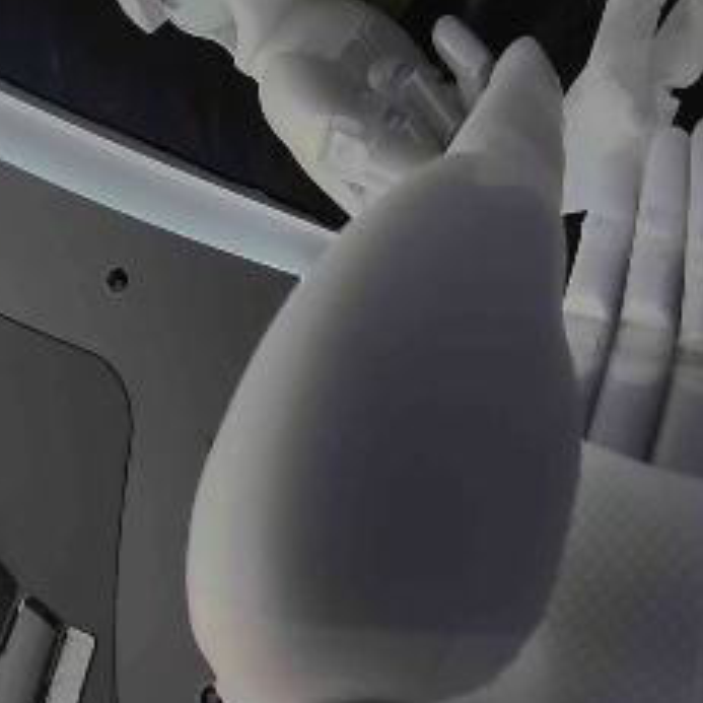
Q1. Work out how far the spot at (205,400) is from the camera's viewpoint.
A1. Approx. 4.4 feet

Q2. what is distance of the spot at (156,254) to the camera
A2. Approx. 4.5 feet

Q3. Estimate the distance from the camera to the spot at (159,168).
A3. Approx. 4.7 feet

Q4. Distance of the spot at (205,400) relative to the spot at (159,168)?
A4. Approx. 2.2 feet

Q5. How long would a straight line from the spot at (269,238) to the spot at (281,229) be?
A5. Approx. 0.2 feet

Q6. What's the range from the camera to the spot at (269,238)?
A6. Approx. 5.0 feet

